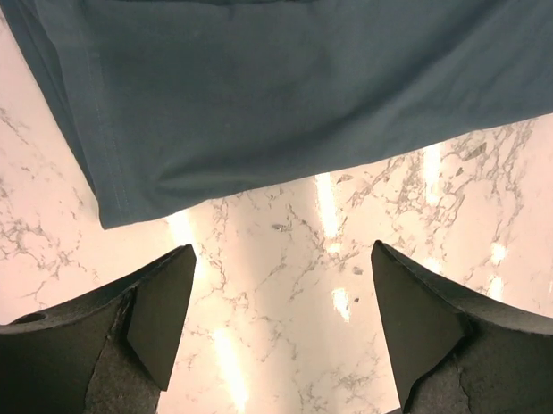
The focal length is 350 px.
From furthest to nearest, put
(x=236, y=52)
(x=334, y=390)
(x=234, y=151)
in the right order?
(x=334, y=390) → (x=234, y=151) → (x=236, y=52)

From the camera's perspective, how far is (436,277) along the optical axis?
0.332 ft

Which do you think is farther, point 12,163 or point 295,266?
point 295,266

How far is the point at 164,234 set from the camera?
0.858 feet

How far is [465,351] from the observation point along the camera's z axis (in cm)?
7.1

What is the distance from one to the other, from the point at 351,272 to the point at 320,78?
17.2cm

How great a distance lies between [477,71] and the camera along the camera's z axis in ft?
0.90

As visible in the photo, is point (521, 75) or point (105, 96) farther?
point (521, 75)

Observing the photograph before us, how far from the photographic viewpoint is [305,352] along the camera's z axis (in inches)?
13.45

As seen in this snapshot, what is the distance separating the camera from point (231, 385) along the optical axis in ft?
1.09

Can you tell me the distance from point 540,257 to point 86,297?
450 millimetres

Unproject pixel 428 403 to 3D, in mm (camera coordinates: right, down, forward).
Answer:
(40, 52, 90)

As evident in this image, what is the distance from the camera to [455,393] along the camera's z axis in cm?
7.5

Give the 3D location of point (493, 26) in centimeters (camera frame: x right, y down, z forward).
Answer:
(16.8, -14.0, 26.5)

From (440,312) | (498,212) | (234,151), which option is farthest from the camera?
(498,212)

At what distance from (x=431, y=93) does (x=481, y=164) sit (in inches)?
3.62

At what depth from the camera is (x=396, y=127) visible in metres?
0.27

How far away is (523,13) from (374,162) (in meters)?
0.16

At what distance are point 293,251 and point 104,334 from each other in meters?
0.23

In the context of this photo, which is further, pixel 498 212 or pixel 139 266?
pixel 498 212

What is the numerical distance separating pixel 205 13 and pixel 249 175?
10.7 centimetres

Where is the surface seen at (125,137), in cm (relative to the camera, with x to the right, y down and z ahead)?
(-9.7, -4.5, 22.7)

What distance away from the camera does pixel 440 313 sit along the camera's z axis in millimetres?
82
